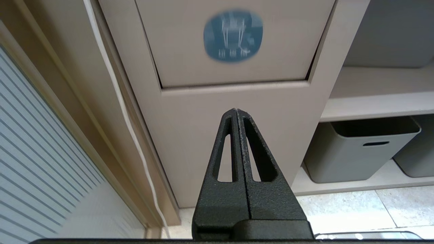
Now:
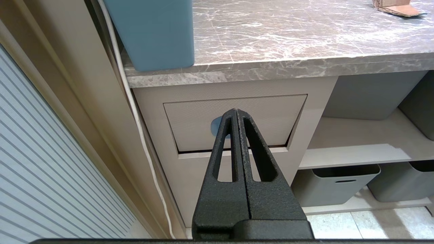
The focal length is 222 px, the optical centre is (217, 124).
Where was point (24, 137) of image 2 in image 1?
out of view
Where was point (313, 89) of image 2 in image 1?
out of view
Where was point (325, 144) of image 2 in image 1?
[352, 92]
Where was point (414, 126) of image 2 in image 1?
out of view
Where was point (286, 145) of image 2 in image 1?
[307, 78]
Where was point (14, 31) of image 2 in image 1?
out of view
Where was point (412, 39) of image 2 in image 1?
out of view
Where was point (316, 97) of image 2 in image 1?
out of view
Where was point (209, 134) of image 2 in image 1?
[202, 53]
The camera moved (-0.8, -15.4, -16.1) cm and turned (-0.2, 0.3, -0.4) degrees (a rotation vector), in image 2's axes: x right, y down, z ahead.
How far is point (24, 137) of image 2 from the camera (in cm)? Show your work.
Match in image 1: out of view, so can't triangulate
Depth ≈ 29.1 cm
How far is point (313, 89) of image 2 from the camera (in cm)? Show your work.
Match in image 1: out of view, so can't triangulate
Depth ≈ 45.4 cm
